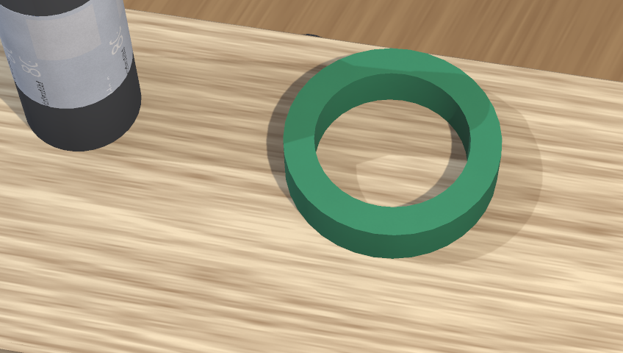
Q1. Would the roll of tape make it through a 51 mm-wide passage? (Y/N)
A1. N

